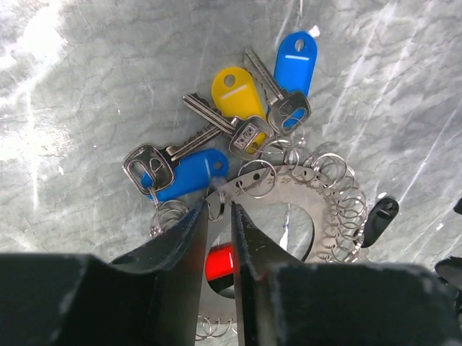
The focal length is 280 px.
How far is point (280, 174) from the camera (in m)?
0.178
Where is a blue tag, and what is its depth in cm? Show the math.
Position in the image: (196, 171)
Endpoints: (184, 157), (196, 190)
Apparent size = √((196 - 184)² + (190 - 157)²) = 35 px
Physical size ≈ 2.0 cm
Distance = focal length × physical size / apparent size = 280 × 2.0 / 35 = 16.0 cm
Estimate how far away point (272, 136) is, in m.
0.163
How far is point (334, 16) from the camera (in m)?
0.143
